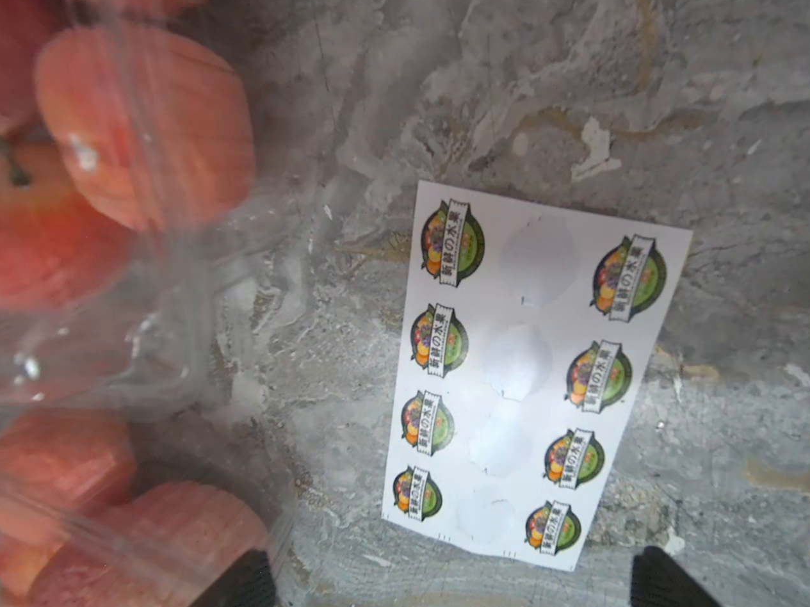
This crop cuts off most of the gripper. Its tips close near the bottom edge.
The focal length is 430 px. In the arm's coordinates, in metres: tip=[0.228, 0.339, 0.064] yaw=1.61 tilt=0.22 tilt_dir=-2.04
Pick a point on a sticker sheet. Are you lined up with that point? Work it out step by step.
Sticker sheet: at (529, 378)
Going straight down, the gripper lands at: (489, 433)
Offset right in the image ≈ 0.012 m
Offset up in the image ≈ 0.021 m
Image right, in the arm's axes = (cos(yaw), sin(yaw)) = (cos(1.61), sin(1.61)) = (-0.039, 0.999)
Image up, in the arm's axes = (-sin(yaw), cos(yaw)) = (-0.999, -0.039)
Move = offset right * image right + offset up * image up = 0.012 * (-0.039, 0.999) + 0.021 * (-0.999, -0.039) = (-0.021, 0.011) m
New position = tip + move = (0.228, 0.339) + (-0.021, 0.011) = (0.207, 0.350) m
Distance to move = sqrt((-0.021)^2 + 0.011^2) = 0.024 m
Lined up (within 0.02 m)? 0.024 >= 0.02, so no
